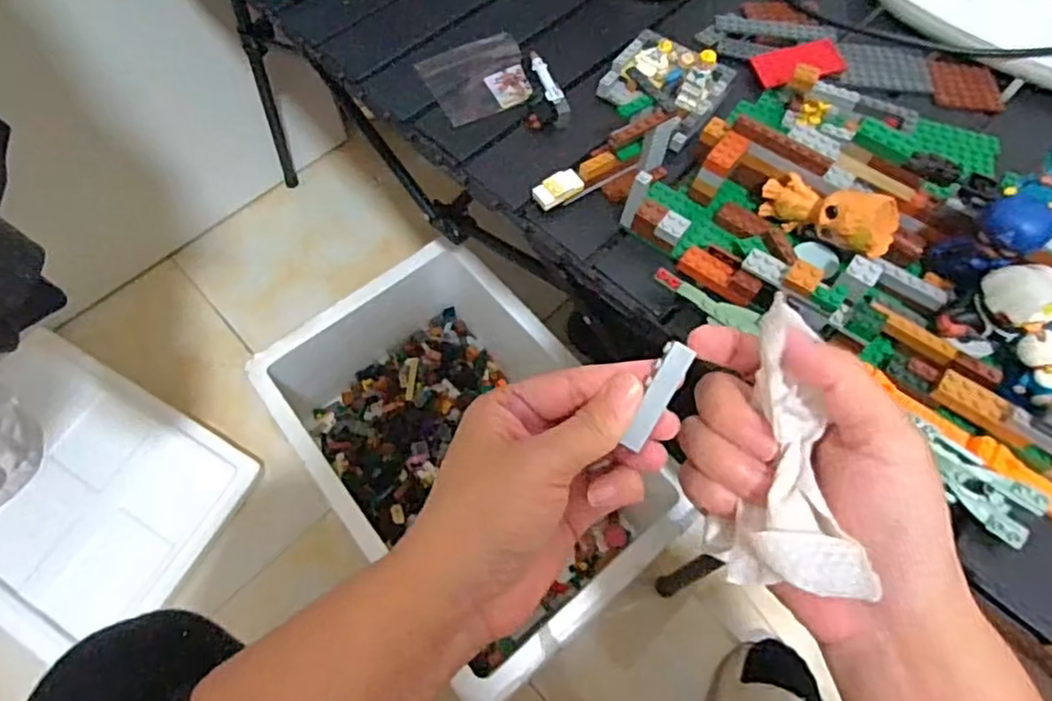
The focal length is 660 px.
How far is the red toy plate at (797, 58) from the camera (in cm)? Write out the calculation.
Endpoints: (752, 72), (842, 55)
Actual size ≈ 7.1 cm
Size in the image = √((842 − 752)² + (72 − 55)²) = 92 px
Distance from the camera = focal length × actual size ÷ size in the image = 660 × 7.1 ÷ 92 = 50.9 cm
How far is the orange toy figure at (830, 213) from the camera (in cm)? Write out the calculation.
Endpoints: (760, 197), (897, 231)
Actual size ≈ 8.8 cm
Size in the image = √((897 − 760)² + (231 − 197)²) = 141 px
Distance from the camera = focal length × actual size ÷ size in the image = 660 × 8.8 ÷ 141 = 41.2 cm
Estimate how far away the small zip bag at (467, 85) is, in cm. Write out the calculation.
Endpoints: (425, 86), (522, 52)
Actual size ≈ 8.2 cm
Size in the image = √((522 − 425)² + (86 − 52)²) = 103 px
Distance from the camera = focal length × actual size ÷ size in the image = 660 × 8.2 ÷ 103 = 52.5 cm
